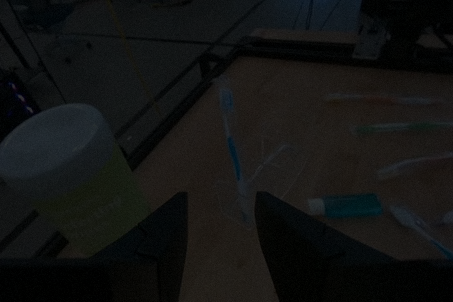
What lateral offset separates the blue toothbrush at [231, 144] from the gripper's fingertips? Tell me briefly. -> That's 37 mm right.
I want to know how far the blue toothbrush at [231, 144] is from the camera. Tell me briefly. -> Maybe 359 mm.
